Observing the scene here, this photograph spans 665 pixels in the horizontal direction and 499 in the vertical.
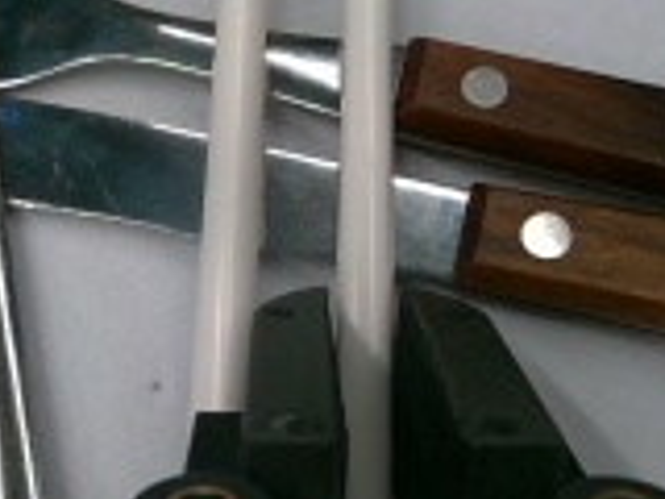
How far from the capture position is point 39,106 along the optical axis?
0.120 metres

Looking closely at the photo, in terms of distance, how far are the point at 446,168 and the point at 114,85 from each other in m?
0.047

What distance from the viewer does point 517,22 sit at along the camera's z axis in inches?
5.13

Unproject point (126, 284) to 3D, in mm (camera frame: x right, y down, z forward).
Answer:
(-26, 5, 114)

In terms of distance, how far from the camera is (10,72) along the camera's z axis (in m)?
0.122

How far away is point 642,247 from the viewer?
0.364ft

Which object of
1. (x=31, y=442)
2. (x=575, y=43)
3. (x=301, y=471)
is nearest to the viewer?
(x=301, y=471)

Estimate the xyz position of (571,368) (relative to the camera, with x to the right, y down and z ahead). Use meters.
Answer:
(0.030, 0.015, 0.115)

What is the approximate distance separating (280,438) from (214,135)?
53 mm

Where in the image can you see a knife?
(76,160)

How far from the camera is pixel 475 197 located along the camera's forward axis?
11.3 centimetres

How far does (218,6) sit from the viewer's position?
0.414ft

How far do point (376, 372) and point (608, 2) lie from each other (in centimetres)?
7.0

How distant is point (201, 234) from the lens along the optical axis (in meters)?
0.110

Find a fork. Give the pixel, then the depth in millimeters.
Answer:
(14, 2), 125 millimeters

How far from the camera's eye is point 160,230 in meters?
0.115

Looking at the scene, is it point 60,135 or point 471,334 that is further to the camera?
point 60,135

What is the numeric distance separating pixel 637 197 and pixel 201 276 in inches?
2.26

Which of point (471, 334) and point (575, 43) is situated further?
point (575, 43)
